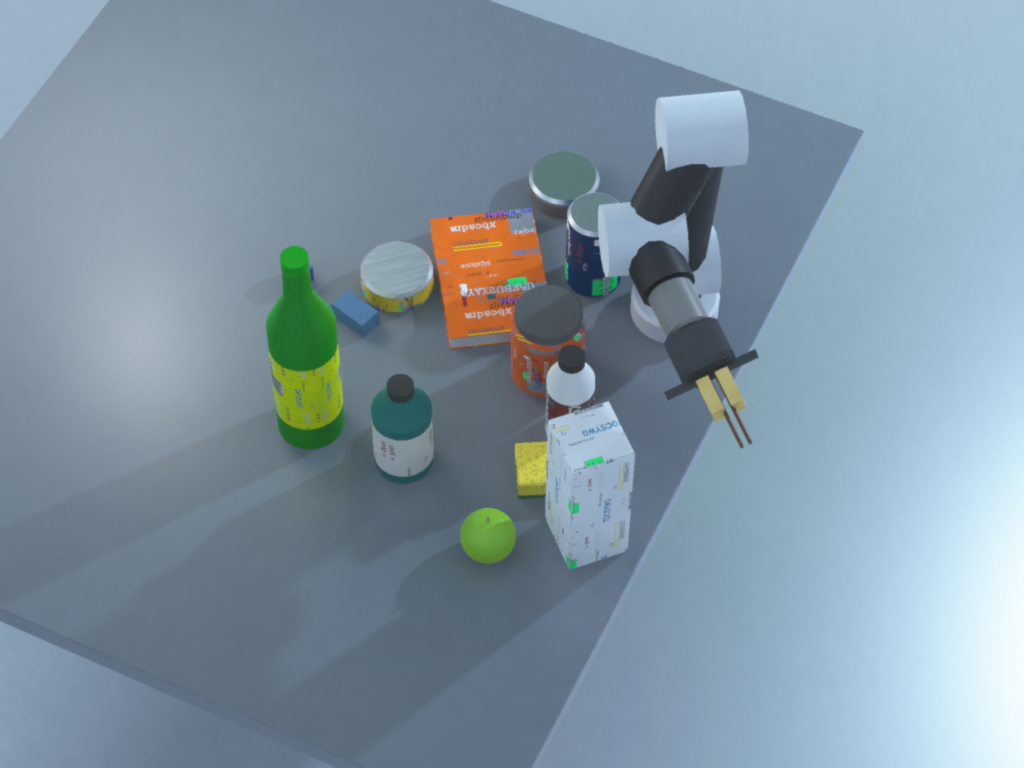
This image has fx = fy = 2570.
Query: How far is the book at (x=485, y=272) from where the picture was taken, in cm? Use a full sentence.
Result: The distance from the camera to the book at (x=485, y=272) is 302 cm.
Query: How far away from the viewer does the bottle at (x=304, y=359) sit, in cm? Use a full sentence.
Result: The bottle at (x=304, y=359) lies at roughly 276 cm from the camera.
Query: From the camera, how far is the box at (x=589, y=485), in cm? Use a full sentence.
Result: The camera depth at the box at (x=589, y=485) is 268 cm.
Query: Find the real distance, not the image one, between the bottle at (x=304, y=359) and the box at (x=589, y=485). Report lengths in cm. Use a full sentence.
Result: The segment joining the bottle at (x=304, y=359) and the box at (x=589, y=485) has a length of 34 cm.
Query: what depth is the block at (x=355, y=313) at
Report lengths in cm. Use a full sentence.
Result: Looking through the camera, the block at (x=355, y=313) is about 298 cm away.
